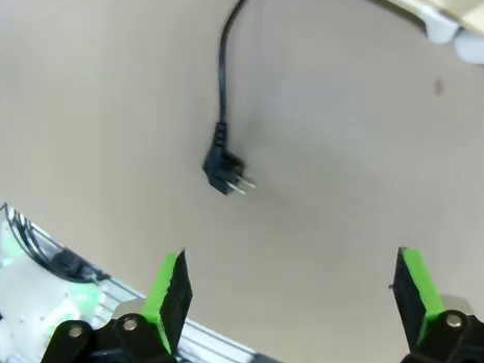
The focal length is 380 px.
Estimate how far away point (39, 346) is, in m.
0.472
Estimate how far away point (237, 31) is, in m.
0.373
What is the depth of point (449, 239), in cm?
37.9
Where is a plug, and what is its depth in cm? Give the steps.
Position in the image: (222, 167)
Opposite edges: (203, 170), (234, 156)
Size in the image = √((234 − 203)² + (170 − 156)²) = 34 px
Actual size ≈ 3.4 cm
Distance from the camera = focal length × actual size ÷ size in the image = 380 × 3.4 ÷ 34 = 38.0 cm
